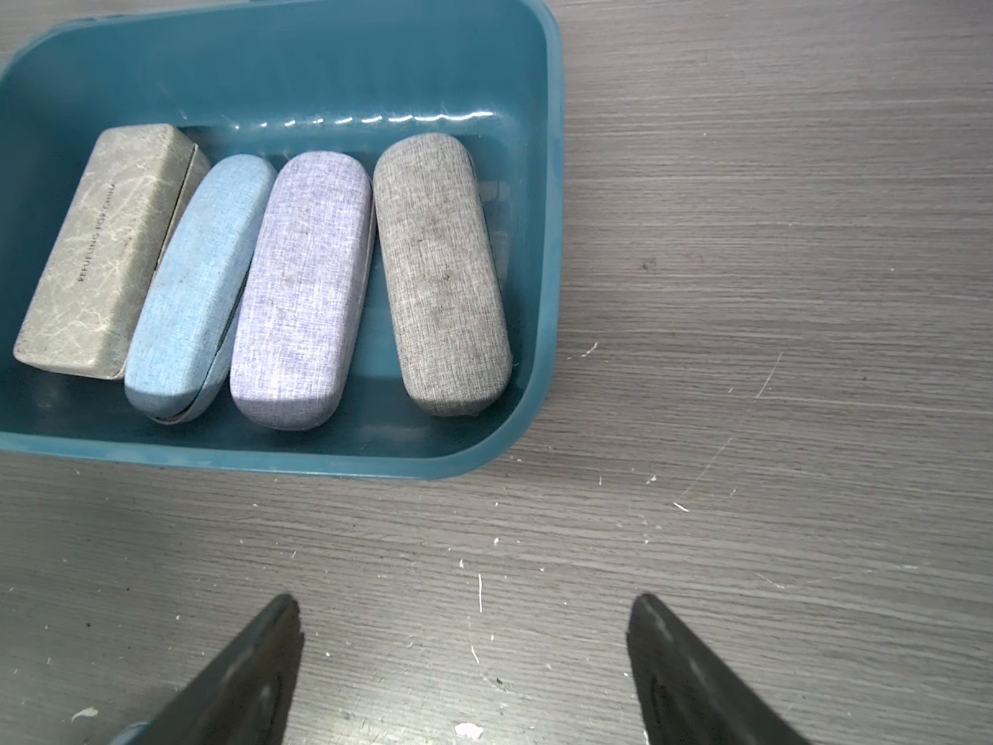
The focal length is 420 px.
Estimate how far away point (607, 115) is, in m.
0.276
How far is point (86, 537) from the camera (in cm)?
25.8
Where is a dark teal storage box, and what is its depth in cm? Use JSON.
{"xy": [276, 79], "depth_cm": 27.4}
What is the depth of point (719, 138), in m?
0.258
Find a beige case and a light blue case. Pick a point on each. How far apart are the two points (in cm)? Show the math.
Beige case: at (148, 166), depth ~ 25.4 cm
Light blue case: at (180, 347), depth ~ 21.9 cm
Gap across the image ~ 11.4 cm
Depth gap = 25.4 - 21.9 = 3.5 cm
Straight-line distance = sqrt(gap across the image**2 + depth gap**2) = sqrt(11.4**2 + 3.5**2) = 11.9 cm
